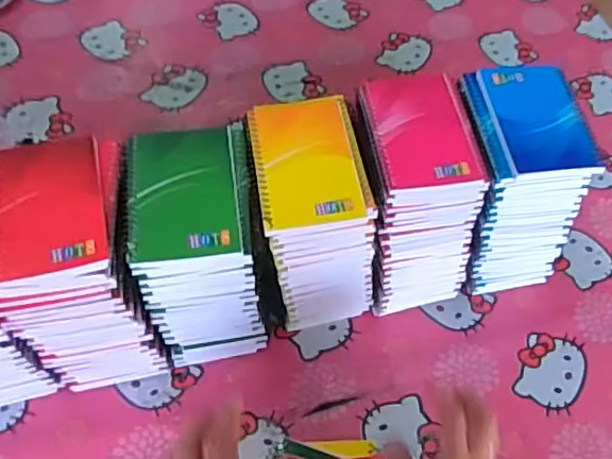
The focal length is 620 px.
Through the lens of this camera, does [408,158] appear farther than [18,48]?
No

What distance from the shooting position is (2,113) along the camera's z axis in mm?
868

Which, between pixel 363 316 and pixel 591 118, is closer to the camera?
pixel 363 316

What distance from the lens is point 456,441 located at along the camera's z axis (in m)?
0.46

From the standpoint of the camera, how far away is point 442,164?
529 millimetres

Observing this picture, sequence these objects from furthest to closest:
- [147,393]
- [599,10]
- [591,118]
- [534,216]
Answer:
[599,10]
[591,118]
[147,393]
[534,216]

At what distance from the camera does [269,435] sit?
603 mm

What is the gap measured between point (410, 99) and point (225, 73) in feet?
1.35

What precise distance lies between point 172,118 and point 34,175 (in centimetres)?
35.8

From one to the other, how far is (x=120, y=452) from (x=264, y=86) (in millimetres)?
516

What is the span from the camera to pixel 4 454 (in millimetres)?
617

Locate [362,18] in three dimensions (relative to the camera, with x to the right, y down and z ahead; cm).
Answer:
(9.5, -32.1, 98.8)

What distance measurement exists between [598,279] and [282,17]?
24.18 inches

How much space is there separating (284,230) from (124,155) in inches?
5.90

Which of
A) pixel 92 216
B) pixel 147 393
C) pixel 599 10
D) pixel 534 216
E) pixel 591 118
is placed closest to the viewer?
pixel 92 216

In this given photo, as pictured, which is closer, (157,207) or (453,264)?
(157,207)

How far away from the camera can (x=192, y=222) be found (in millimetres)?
516

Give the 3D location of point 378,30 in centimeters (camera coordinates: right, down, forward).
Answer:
(11.8, -30.0, 97.0)

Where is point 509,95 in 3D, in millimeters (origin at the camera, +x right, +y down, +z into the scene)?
(191, -124, 567)

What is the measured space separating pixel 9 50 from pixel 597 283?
2.788 ft

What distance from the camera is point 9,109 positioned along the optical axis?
0.88 metres

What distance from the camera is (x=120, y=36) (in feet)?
3.21

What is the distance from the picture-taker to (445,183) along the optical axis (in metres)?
0.52
